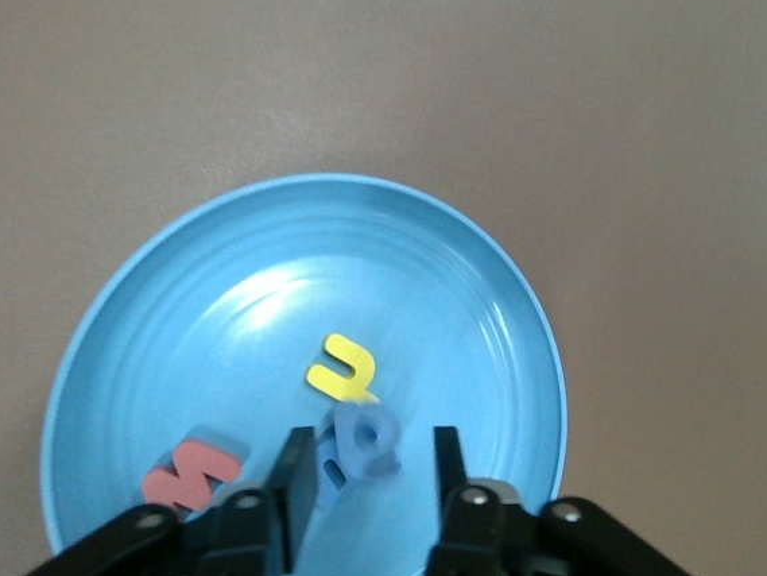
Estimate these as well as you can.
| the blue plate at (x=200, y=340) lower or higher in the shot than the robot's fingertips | higher |
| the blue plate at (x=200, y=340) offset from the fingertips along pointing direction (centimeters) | 4.4 |
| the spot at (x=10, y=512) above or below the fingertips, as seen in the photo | below |
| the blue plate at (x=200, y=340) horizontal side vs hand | left |
